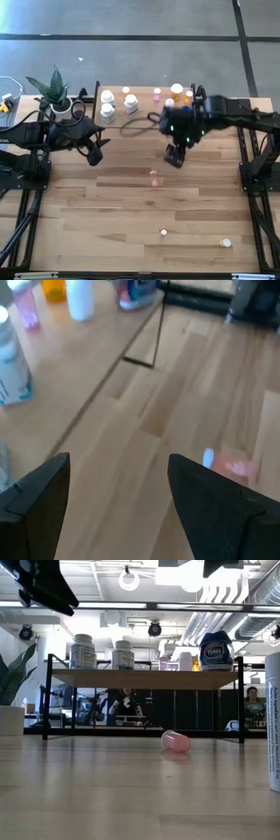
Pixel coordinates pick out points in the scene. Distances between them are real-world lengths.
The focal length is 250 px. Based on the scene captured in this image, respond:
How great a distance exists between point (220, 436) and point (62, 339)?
278mm

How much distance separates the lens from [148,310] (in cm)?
35.1

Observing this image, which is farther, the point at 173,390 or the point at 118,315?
the point at 173,390

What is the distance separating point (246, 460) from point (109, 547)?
0.765ft

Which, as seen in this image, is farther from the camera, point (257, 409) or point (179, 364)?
point (179, 364)

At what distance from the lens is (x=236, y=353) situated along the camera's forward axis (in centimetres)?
54.2

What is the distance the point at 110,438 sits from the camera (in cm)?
40.0

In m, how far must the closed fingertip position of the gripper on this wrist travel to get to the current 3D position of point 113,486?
0.255

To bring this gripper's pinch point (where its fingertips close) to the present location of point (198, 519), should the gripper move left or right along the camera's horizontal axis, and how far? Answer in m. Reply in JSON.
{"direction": "right", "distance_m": 0.026}

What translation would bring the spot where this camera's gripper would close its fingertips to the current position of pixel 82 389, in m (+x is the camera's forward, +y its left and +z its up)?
(0.148, 0.053, 0.052)

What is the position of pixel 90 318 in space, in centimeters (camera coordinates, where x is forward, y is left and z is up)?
(33.2, 6.6, 13.6)

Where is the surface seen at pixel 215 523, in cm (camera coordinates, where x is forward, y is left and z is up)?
(7.6, -2.1, -3.0)

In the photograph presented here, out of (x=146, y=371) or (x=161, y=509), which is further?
(x=146, y=371)

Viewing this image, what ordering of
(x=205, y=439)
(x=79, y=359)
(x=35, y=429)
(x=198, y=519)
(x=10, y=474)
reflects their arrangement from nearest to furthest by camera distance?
(x=198, y=519) < (x=10, y=474) < (x=35, y=429) < (x=79, y=359) < (x=205, y=439)

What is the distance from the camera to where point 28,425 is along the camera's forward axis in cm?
22.6

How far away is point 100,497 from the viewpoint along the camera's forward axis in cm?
34.1

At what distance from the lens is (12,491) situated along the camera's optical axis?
0.214 feet

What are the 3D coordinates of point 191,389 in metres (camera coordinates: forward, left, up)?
(0.473, -0.089, 0.054)

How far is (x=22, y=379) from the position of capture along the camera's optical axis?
22.3 cm

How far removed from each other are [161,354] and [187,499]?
0.468 m

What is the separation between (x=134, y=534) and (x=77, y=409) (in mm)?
180

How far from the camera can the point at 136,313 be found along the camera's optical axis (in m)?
0.344

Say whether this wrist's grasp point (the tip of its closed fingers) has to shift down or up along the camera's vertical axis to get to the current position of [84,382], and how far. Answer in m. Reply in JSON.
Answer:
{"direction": "up", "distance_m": 0.060}

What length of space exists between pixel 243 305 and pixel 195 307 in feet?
0.337

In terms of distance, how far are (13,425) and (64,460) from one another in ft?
0.525

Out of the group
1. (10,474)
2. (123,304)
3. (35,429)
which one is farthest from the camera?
(123,304)

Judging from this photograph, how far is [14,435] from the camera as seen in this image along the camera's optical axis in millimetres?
219
